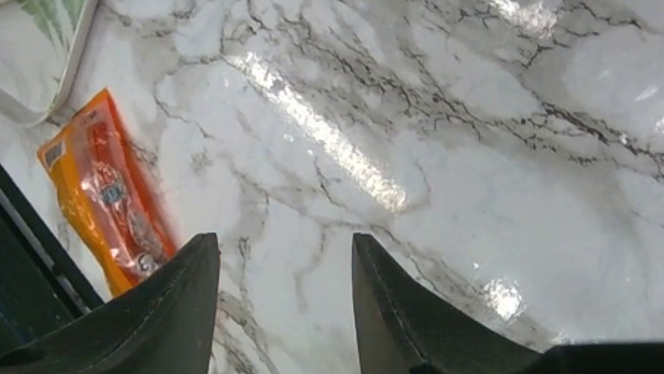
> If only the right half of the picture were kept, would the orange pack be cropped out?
yes
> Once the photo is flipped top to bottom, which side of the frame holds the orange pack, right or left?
left
